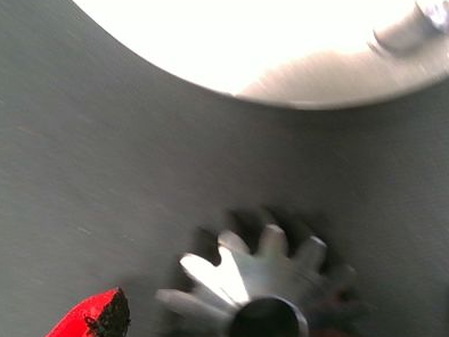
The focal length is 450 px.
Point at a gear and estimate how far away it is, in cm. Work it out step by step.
Location: (270, 317)
Edge pixels: (174, 335), (351, 320)
Size in pixels = sqrt((351 - 174)**2 + (335 - 320)**2) = 178 px
True size ~ 3.7 cm
Distance = focal length * true size / size in pixels = 450 * 3.7 / 178 = 9.4 cm
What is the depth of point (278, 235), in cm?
9.0
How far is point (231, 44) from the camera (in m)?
0.094
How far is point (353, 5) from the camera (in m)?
0.094
